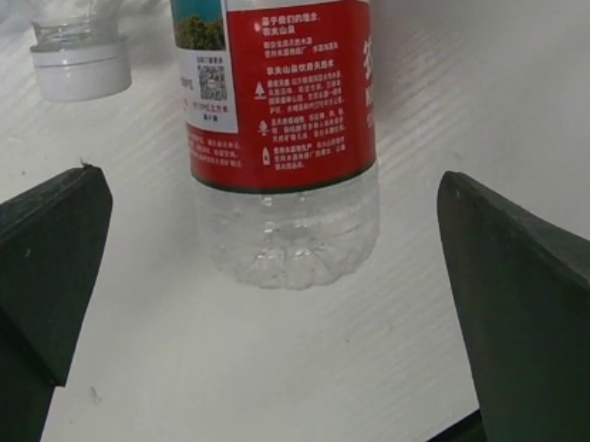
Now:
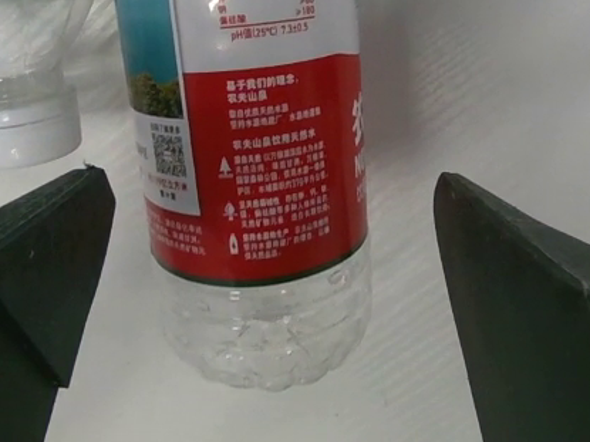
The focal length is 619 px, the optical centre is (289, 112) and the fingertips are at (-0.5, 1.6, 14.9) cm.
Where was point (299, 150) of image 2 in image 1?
[320, 77]
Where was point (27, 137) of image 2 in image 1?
[87, 74]
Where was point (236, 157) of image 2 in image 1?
[269, 81]
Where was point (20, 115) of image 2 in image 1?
[82, 55]
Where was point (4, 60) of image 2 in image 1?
[73, 7]
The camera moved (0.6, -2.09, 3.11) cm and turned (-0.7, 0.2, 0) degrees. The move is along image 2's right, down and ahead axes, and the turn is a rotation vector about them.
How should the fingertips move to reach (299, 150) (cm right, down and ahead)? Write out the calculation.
Same point in image 1: (320, 77)
Lens distortion: small
Corrected for the turn = (320, 77) rotated by (0.7, -0.2, 0) degrees = (318, 69)
Shift in y = 69 − 150 = -81 px
Pixels from centre = 69 − 112 = -43 px
Depth = (focal length × move down − pixels from centre × move ahead) / shift = (619 × (-2.09) − (-43) × 3.11) / (-81) = (-1293.71 − (-133.73)) / (-81) = -1159.98 / (-81) = 14.3 cm
Right of the camera = (x − centre x) × depth / focal length = (299 − 289) × 14.3 / 619 = 0.2 cm
Down from the camera = (y − centre y) × depth / focal length = (150 − 112) × 14.3 / 619 = 0.9 cm
Offset = (right, down, depth) − fingertips = (0.2, 0.9, 14.3) − (-0.5, 1.6, 14.9) = (0.7, -0.7, -0.6) cm
If I closed now, would that point be between the fingertips? yes
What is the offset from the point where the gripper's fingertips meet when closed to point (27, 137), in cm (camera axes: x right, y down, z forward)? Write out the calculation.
Same point in image 1: (87, 74)
Lens distortion: small
Corrected for the turn = (87, 74) rotated by (0.7, -0.2, 0) degrees = (84, 66)
Shift in y = 66 − 137 = -71 px
Pixels from centre = 66 − 112 = -46 px
Depth = (focal length × move down − pixels from centre × move ahead) / shift = (619 × (-2.09) − (-46) × 3.11) / (-71) = (-1293.71 − (-143.06)) / (-71) = -1150.65 / (-71) = 16.2 cm
Right of the camera = (x − centre x) × depth / focal length = (27 − 289) × 16.2 / 619 = -6.9 cm
Down from the camera = (y − centre y) × depth / focal length = (137 − 112) × 16.2 / 619 = 0.7 cm
Offset = (right, down, depth) − fingertips = (-6.9, 0.7, 16.2) − (-0.5, 1.6, 14.9) = (-6.4, -0.9, 1.3) cm
If I closed now, would that point be between the fingertips? no
